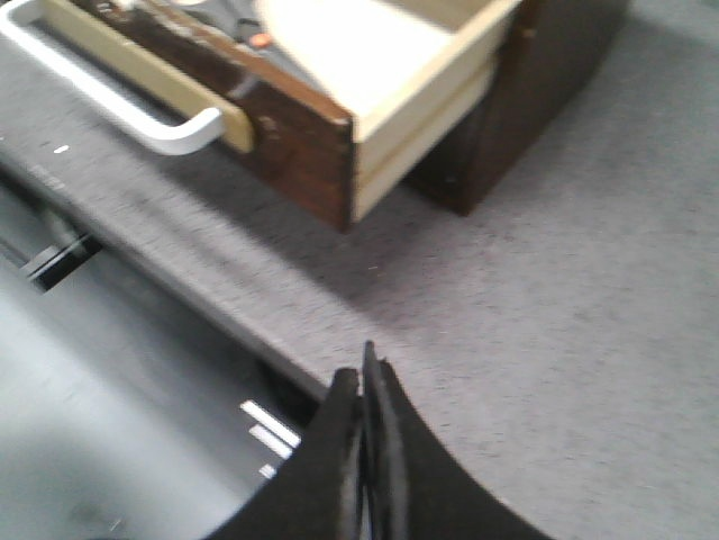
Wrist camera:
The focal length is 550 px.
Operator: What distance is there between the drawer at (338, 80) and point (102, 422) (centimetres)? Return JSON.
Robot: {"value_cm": 106.5}
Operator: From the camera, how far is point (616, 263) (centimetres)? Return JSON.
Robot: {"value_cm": 42.0}
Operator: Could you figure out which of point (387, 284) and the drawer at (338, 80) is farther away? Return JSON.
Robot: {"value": "point (387, 284)"}
